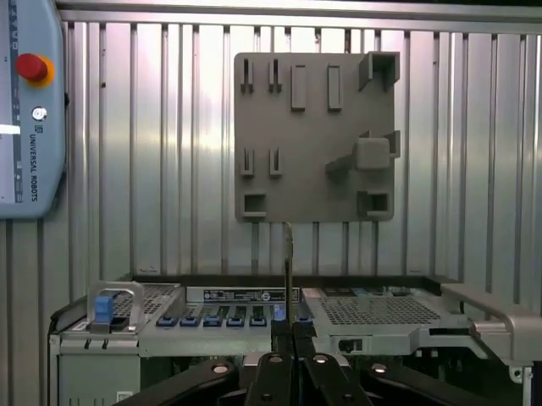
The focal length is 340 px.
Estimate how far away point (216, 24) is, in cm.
43.4
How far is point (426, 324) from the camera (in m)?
0.300
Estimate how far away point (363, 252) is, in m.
0.444
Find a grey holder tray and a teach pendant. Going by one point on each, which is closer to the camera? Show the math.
Grey holder tray: pixel (313, 136), depth ≈ 43.2 cm
Teach pendant: pixel (25, 111), depth ≈ 39.3 cm
Compare the depths: 39.3 < 43.2
Closer: teach pendant
